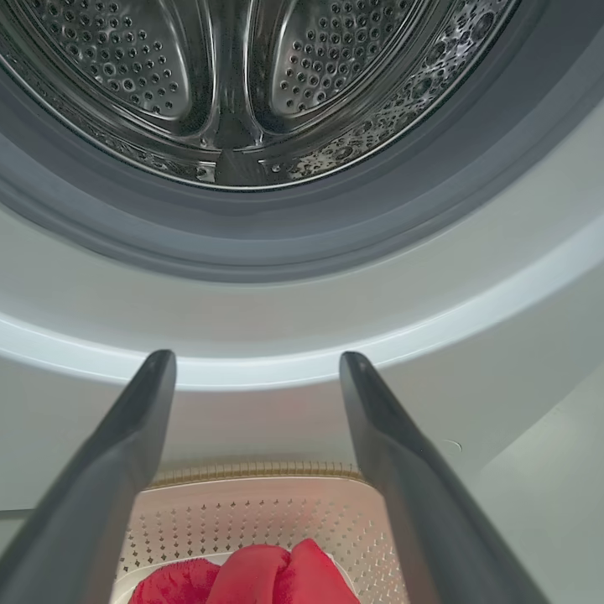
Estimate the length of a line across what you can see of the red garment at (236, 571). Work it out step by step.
True size ≈ 13.7 cm
Opposite edges: (154, 571), (338, 571)
Size in pixels = 338 - 154 = 184 px
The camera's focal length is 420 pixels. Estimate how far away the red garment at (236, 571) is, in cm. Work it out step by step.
Depth = focal length × true size / size in pixels = 420 × 13.7 / 184 = 31.3 cm
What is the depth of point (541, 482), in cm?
46.4
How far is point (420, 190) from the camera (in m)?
0.194
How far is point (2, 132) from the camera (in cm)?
15.8
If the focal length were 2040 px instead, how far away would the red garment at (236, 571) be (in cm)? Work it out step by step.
Depth = focal length × true size / size in pixels = 2040 × 13.7 / 184 = 151.9 cm
